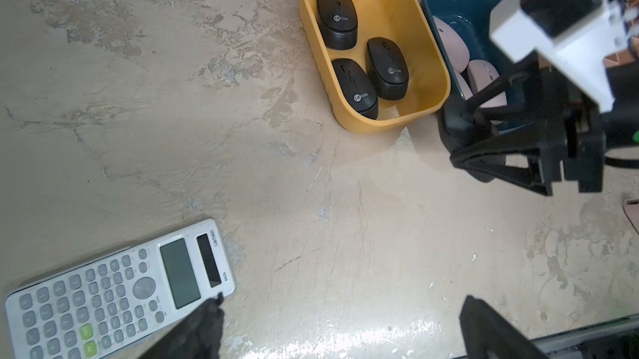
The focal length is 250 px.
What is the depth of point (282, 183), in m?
0.306
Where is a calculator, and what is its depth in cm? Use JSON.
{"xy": [93, 308], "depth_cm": 22.2}
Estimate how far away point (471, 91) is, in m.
0.394
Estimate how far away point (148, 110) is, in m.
0.284
